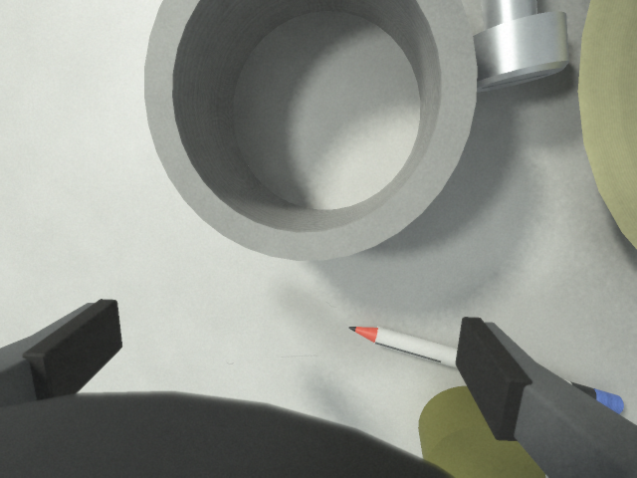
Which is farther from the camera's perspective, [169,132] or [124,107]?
[124,107]

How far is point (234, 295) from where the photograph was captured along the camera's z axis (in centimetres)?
17.4

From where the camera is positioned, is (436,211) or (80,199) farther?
(80,199)

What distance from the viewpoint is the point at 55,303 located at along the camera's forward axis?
190 mm

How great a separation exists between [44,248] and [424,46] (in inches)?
7.51

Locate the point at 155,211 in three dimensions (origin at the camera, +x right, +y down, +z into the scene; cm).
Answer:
(-7.4, -1.2, 17.1)

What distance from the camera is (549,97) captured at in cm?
13.8

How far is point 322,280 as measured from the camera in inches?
6.54

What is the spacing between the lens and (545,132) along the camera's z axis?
140 millimetres

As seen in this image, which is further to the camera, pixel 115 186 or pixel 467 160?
pixel 115 186

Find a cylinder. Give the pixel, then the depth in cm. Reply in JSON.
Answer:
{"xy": [469, 440], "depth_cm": 14.4}

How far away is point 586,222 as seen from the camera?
0.476 feet

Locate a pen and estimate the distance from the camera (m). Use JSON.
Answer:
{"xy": [449, 358], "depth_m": 0.157}

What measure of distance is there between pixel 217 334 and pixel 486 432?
0.12 m

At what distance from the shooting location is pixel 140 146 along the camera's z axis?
165mm

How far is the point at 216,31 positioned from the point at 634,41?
0.435 ft

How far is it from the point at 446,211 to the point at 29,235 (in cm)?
19.6

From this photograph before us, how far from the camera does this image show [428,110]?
0.12m

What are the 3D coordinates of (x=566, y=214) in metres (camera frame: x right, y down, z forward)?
(0.096, -0.009, 0.146)
